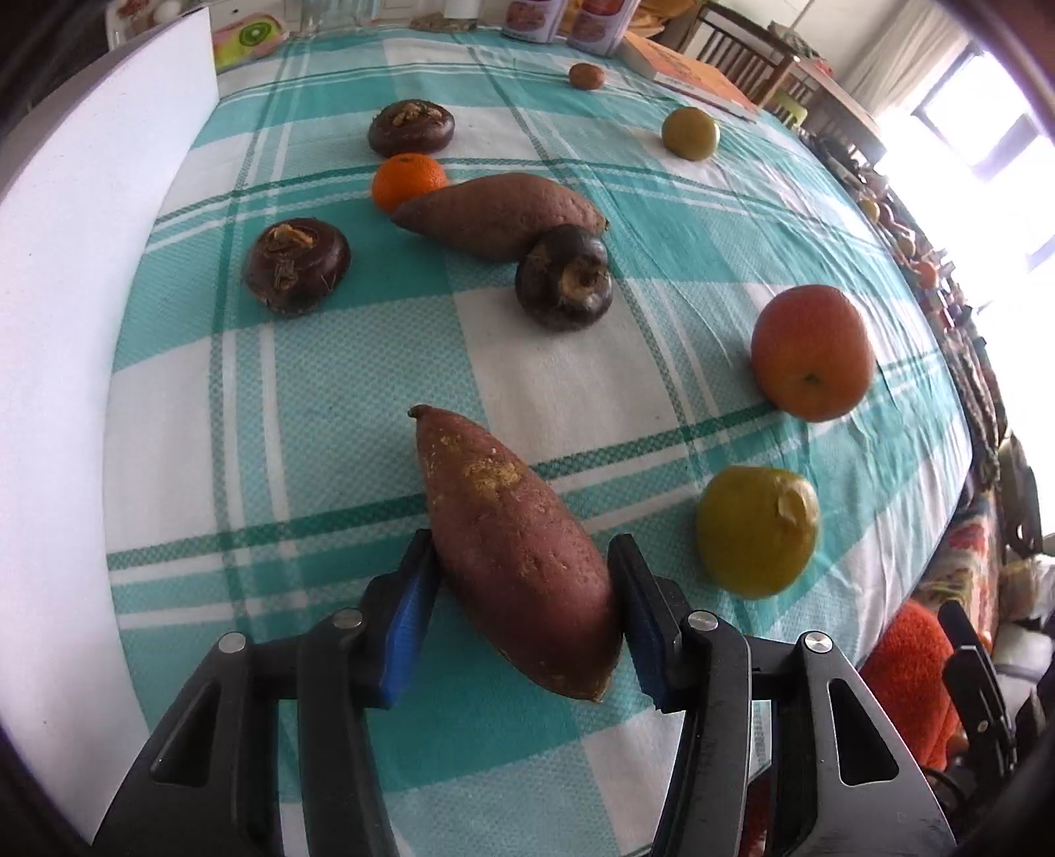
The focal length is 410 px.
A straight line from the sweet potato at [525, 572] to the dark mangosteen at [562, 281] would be 10.3 centimeters long.
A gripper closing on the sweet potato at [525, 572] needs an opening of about 3.7 centimeters.
